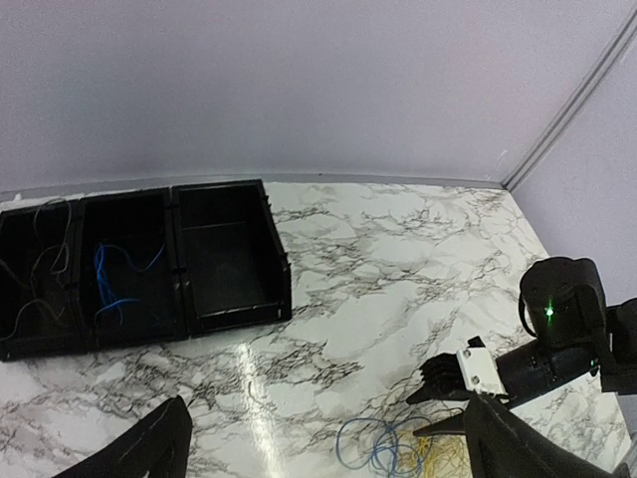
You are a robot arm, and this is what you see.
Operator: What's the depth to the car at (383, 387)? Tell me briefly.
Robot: I can't spot any car.
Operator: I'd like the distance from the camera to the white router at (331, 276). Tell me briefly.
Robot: I can't tell, because I don't see any white router.
